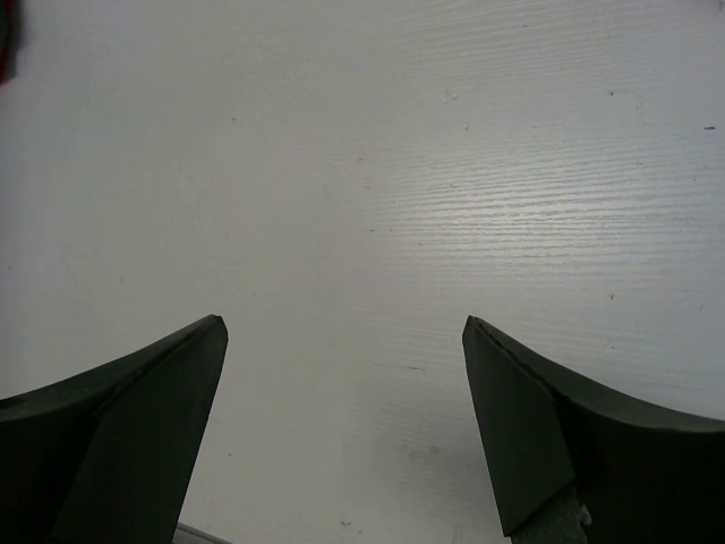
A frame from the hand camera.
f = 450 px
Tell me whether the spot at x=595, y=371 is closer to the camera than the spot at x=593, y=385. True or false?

false

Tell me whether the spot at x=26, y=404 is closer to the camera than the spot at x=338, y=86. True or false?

true

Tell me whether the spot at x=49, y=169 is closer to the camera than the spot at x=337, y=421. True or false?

false

